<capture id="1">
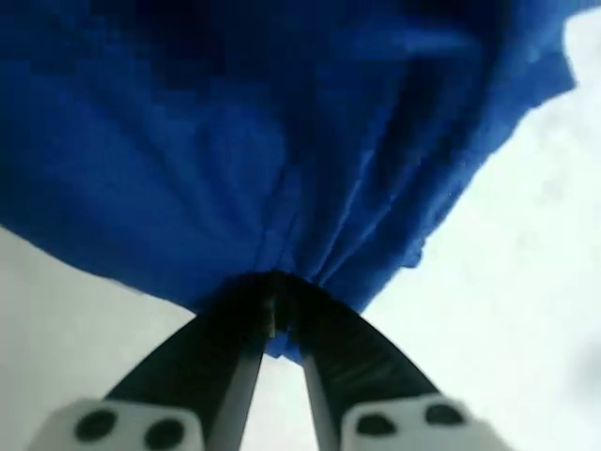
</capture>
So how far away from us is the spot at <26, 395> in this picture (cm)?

13 centimetres

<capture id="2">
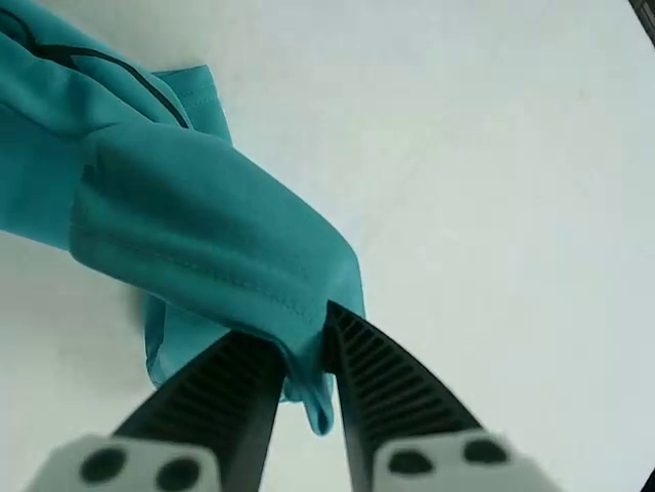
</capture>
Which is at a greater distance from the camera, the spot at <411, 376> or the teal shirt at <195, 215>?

the teal shirt at <195, 215>

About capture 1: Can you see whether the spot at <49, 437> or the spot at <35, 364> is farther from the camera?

the spot at <35, 364>

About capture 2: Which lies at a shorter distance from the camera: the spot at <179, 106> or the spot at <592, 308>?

the spot at <179, 106>

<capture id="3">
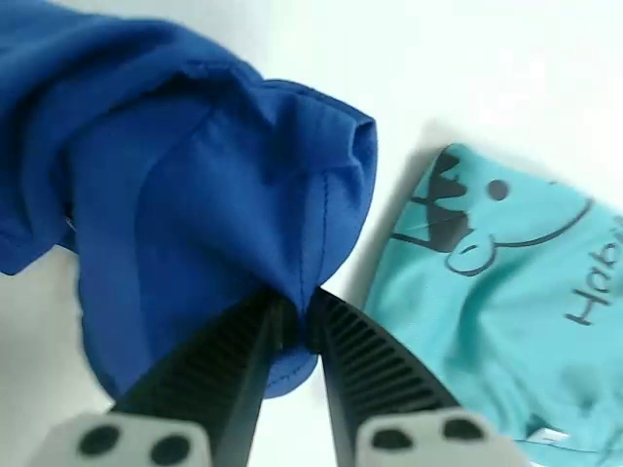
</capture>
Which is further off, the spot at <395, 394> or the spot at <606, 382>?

the spot at <606, 382>

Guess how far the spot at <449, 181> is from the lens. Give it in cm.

21 centimetres

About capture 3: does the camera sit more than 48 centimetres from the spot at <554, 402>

no

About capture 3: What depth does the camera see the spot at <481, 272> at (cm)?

22 centimetres

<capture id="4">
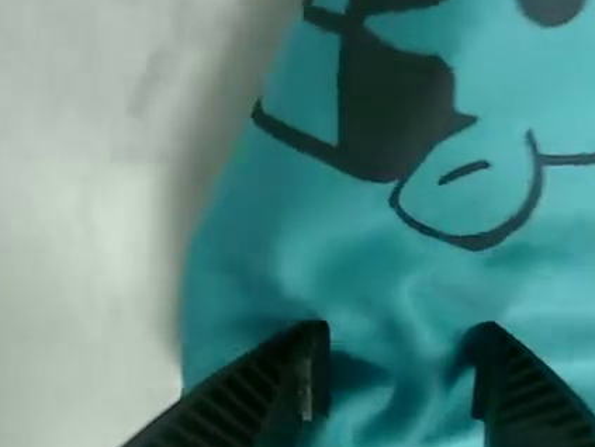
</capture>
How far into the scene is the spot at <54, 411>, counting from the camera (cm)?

17 centimetres

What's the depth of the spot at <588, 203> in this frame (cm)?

13 centimetres

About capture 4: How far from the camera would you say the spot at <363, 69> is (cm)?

12 centimetres

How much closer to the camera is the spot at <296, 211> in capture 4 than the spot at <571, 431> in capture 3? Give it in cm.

9 centimetres

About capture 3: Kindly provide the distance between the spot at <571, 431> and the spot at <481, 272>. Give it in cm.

9 centimetres

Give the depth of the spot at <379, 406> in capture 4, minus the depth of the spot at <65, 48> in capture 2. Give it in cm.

-4 centimetres

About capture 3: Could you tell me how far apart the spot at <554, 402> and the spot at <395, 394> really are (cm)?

17 centimetres

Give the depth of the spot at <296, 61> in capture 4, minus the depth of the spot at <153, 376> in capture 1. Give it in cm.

4 centimetres

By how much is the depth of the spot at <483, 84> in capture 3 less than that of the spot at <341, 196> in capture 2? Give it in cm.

5 centimetres

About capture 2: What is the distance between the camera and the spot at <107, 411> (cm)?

23 centimetres

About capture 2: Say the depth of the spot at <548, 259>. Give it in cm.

36 centimetres

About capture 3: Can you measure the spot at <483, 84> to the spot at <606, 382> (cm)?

16 centimetres

